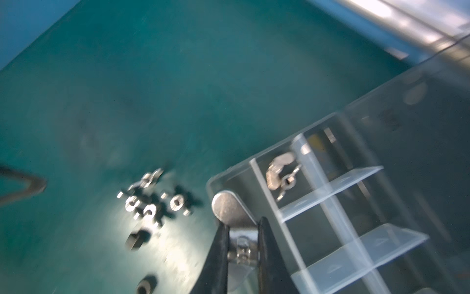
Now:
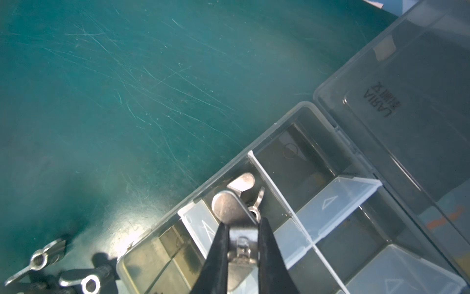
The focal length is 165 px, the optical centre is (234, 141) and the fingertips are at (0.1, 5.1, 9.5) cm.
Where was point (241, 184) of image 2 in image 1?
[285, 157]
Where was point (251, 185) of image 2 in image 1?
[292, 159]
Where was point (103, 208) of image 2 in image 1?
[185, 158]
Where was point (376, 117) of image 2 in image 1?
[385, 131]
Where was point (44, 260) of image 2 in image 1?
[149, 181]
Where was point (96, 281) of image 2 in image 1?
[180, 200]
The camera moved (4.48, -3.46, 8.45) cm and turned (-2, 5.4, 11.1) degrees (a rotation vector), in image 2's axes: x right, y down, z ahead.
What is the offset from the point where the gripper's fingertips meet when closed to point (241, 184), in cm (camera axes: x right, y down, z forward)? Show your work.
Match in image 1: (285, 157)
Lens distortion: small
Corrected for the turn = (285, 157) rotated by (2, -5.4, -11.1) degrees = (270, 143)
Parallax in y = 143 - 184 = -41 px
Pixels from centre = 143 - 141 = 2 px
Depth = (focal length × move down - pixels from centre × move ahead) / parallax = (165 × (-3.46) - 2 × 8.45) / (-41) = (-570.9 - 16.9) / (-41) = -587.8 / (-41) = 14.3 cm
Right of the camera ≈ 0.7 cm
Down from the camera ≈ 3.5 cm
From the fingertips = (right, down, depth) - fingertips = (0.7, 3.5, 14.3) - (0.1, 5.1, 9.5) = (0.6, -1.6, 4.8) cm
Between the fingers? no
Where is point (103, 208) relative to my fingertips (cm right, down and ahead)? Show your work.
Match in image 1: (185, 158)
Lens distortion: small
Corrected for the turn = (185, 158) rotated by (2, -5.4, -11.1) degrees = (172, 164)
Parallax in x = 172 - 103 = 69 px
Pixels from centre = 172 - 234 = -62 px
Depth = (focal length × move right - pixels from centre × move ahead) / parallax = (165 × 4.48 - (-62) × 8.45) / 69 = (739.2 - (-523.9)) / 69 = 1263.1 / 69 = 18.3 cm
Right of the camera ≈ -14.6 cm
Down from the camera ≈ 7.0 cm
From the fingertips = (right, down, depth) - fingertips = (-14.6, 7.0, 18.3) - (0.1, 5.1, 9.5) = (-14.7, 1.9, 8.8) cm
Between the fingers? no
